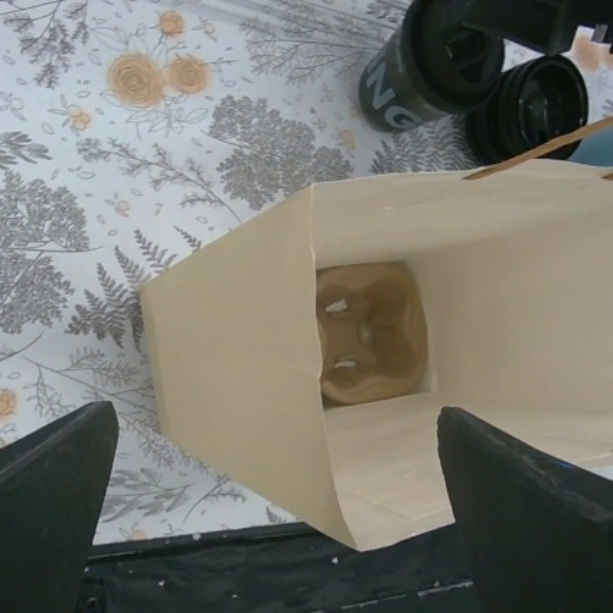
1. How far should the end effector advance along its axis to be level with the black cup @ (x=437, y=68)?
0.325 m
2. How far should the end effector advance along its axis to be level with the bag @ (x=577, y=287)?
0.150 m
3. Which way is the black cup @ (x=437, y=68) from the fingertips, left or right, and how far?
right by 0.110 m
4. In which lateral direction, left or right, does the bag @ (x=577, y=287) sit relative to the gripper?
right
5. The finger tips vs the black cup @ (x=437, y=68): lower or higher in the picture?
lower
